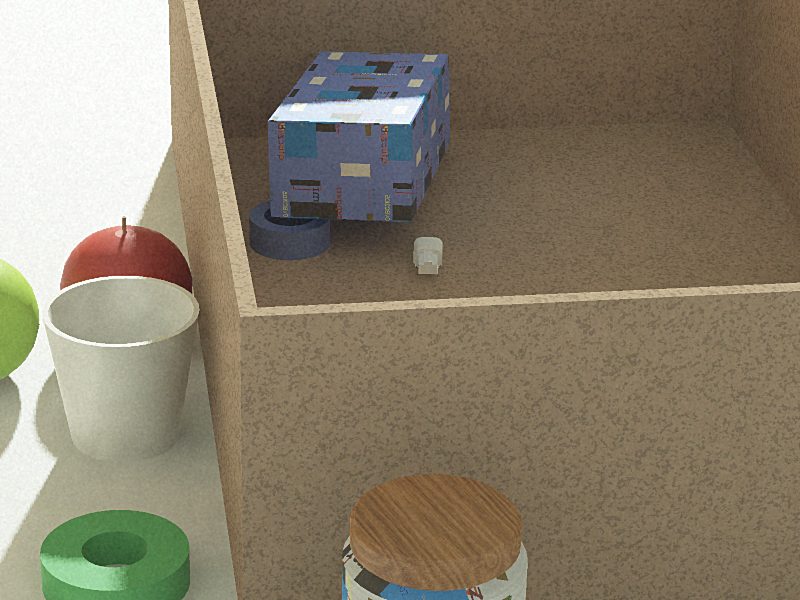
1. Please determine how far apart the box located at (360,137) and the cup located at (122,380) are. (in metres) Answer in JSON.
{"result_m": 0.29}
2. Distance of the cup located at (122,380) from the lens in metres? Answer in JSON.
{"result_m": 1.22}
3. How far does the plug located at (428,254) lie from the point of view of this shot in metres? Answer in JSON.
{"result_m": 1.45}
